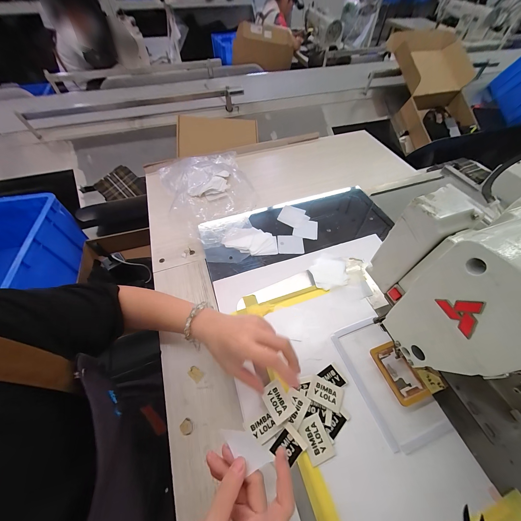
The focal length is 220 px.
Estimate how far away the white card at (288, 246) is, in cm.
50.0
